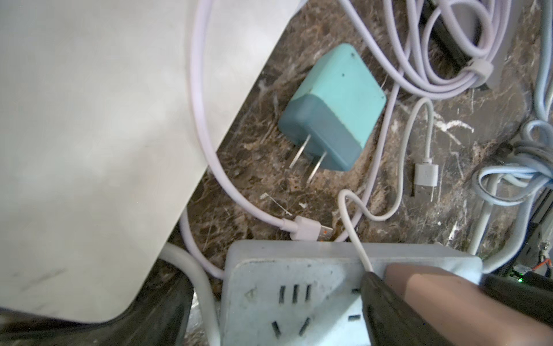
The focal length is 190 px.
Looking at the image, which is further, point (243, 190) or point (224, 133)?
point (243, 190)

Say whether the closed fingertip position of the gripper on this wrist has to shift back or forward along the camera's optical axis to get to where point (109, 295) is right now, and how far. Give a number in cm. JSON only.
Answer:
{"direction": "back", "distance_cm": 2.6}

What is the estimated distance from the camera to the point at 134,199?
0.070 m

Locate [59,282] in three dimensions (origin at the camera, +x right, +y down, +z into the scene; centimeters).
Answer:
(-7.0, 3.4, 6.3)

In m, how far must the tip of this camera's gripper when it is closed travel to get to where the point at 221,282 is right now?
0.030

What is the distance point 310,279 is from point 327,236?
0.150ft

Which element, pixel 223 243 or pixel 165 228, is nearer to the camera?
pixel 165 228

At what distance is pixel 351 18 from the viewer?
107mm

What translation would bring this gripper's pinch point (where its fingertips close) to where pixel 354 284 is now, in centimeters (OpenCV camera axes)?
(4.0, 0.2, 0.1)

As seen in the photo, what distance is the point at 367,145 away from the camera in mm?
138

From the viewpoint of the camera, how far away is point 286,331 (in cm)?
8.8

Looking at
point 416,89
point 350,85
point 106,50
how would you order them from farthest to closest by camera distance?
point 416,89 > point 350,85 > point 106,50

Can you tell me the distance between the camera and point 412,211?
168 millimetres

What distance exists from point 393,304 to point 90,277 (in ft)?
0.355

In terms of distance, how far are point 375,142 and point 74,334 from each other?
188mm

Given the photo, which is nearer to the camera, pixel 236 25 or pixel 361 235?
pixel 236 25

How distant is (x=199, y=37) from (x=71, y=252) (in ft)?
0.273

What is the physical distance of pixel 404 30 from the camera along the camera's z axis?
0.139m

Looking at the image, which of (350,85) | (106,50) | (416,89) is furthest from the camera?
(416,89)

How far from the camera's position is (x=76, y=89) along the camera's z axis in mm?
61

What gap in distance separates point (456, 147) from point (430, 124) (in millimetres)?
53

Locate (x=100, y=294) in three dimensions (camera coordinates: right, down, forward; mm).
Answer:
(-61, 40, 68)

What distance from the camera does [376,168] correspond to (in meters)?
0.140

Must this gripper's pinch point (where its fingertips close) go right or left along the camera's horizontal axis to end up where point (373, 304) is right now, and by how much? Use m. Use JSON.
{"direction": "right", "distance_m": 0.043}

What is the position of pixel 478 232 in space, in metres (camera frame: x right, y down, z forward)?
(0.231, 0.063, 0.218)

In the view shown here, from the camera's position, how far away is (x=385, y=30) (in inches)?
5.19

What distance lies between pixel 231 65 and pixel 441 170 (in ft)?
0.667
